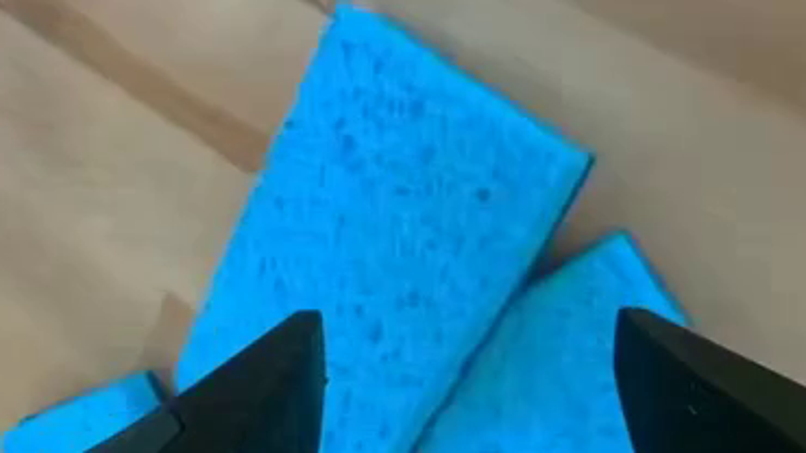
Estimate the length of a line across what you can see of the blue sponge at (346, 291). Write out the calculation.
True size ≈ 5.9 cm
Opposite edges: (240, 226), (462, 363)
Size in the image = √((462 − 240)² + (363 − 226)²) = 261 px
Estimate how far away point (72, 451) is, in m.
0.208
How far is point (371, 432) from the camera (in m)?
0.155
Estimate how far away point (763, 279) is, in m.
0.134
